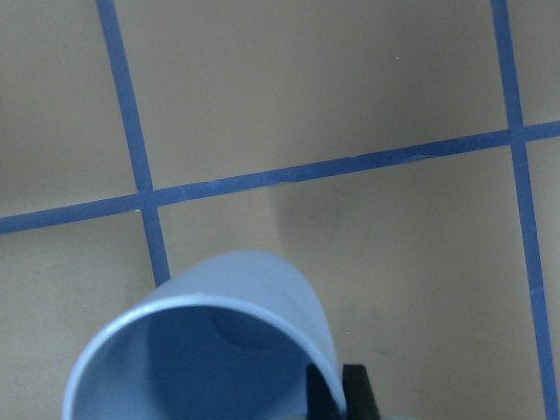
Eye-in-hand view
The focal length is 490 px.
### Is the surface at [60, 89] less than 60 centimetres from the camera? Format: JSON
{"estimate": true}

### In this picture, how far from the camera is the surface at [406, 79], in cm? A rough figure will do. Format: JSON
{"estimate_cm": 30}

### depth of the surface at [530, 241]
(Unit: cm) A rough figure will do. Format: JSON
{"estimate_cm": 31}

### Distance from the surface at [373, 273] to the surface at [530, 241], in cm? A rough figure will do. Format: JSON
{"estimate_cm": 10}

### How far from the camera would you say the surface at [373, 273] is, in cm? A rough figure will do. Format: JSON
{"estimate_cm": 31}

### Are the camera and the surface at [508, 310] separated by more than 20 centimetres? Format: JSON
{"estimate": true}

